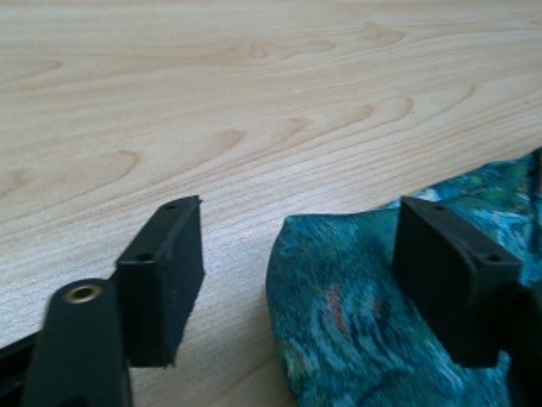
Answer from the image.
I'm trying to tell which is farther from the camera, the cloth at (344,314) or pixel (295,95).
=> pixel (295,95)
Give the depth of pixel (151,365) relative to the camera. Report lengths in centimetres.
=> 7.3
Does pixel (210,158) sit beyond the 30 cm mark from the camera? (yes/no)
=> No
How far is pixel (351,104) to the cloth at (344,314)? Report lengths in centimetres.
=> 13.7
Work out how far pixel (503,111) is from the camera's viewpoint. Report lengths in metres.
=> 0.252
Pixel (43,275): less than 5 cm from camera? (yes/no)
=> No
